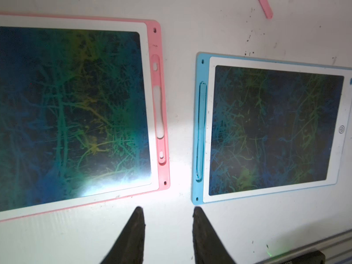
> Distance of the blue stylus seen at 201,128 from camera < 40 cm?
Yes.
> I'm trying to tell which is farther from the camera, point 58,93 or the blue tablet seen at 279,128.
blue tablet seen at 279,128
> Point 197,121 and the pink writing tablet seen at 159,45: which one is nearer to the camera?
pink writing tablet seen at 159,45
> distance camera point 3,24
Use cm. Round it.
12
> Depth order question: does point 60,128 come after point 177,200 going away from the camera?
No.
